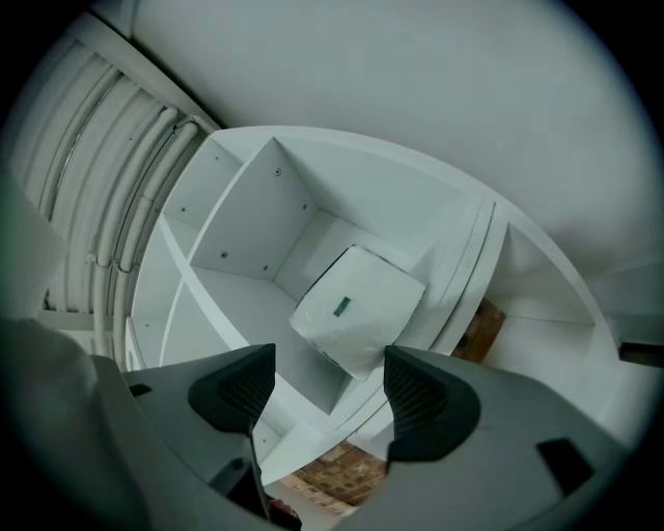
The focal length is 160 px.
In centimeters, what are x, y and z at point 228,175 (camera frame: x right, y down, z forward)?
(-31.6, -29.3, 39.1)

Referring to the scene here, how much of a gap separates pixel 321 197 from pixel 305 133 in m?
0.161

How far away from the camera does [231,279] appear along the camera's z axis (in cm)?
26.2

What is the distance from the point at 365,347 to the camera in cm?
9.7

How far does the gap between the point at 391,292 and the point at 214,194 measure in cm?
54.8

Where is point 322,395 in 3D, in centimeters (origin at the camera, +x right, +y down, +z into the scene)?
(-1.0, 13.3, 14.0)

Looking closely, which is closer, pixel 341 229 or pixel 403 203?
pixel 403 203

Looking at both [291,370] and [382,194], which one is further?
[382,194]

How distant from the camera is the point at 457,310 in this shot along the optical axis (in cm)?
9.9

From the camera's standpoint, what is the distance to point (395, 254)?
33.7 cm

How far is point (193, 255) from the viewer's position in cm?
19.8

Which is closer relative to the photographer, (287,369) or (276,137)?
(287,369)

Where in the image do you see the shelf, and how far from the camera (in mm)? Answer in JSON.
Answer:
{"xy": [232, 296], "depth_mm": 218}

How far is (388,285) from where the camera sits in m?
0.108

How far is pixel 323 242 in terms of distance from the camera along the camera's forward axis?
38.8cm

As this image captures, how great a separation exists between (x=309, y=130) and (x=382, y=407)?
0.324m

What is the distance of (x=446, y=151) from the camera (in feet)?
1.004

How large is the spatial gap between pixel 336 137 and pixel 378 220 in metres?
0.163
